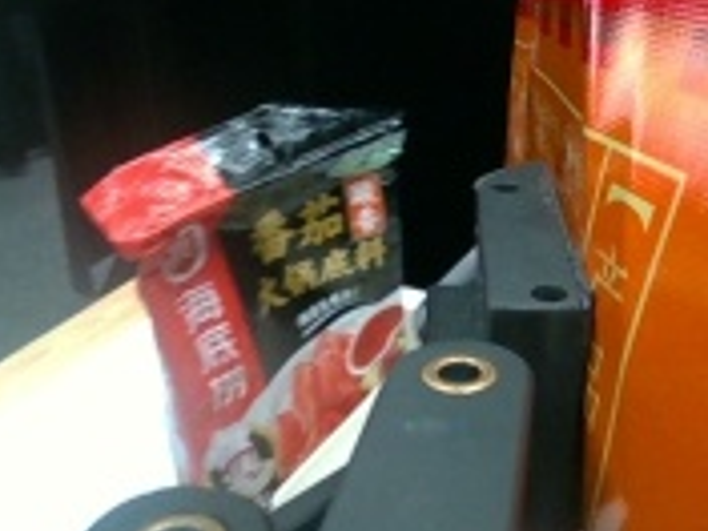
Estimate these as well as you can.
In this image, the depth of pixel (351,243) is roughly 44 cm.
Along the optical axis, pixel (432,110) lies beyond pixel (263,134) by 97 cm.
Taking depth into account, pixel (263,134) and pixel (577,384) are 31 cm apart.
